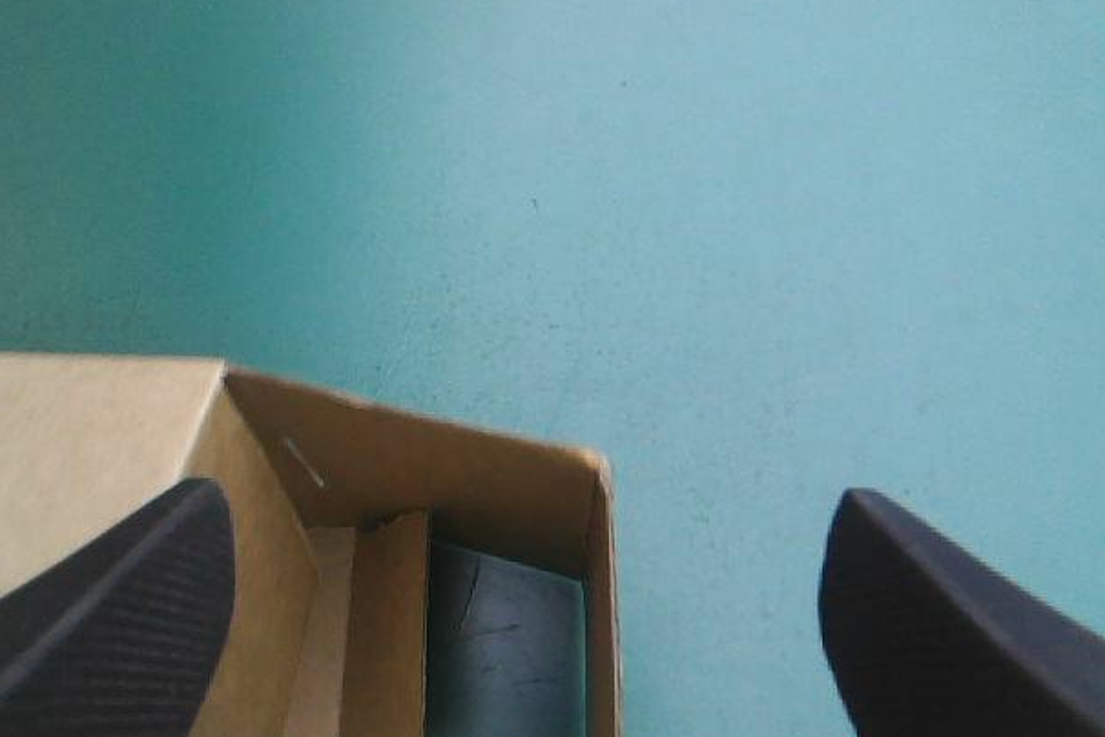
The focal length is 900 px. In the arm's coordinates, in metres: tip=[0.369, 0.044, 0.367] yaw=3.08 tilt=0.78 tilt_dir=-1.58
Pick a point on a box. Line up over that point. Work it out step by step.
Box: pixel (341, 484)
Spot straight below the gripper: (548, 661)
Error right in the picture: about -0.080 m
Error up in the picture: about 0.059 m
Picture right, in the arm's axes = (cos(yaw), sin(yaw)) = (cos(3.08), sin(3.08)) = (-0.998, 0.062)
Picture up, in the arm's axes = (-sin(yaw), cos(yaw)) = (-0.062, -0.998)
Move = error right * picture right + error up * picture up = -0.080 * (-0.998, 0.062) + 0.059 * (-0.062, -0.998) = (0.076, -0.064) m
Goal = tip + move = (0.369, 0.044) + (0.076, -0.064) = (0.445, -0.020) m
Distance to move = sqrt(0.076^2 + (-0.064)^2) = 0.099 m
Lined up already (within 0.02 m)? 0.099 >= 0.02, so no
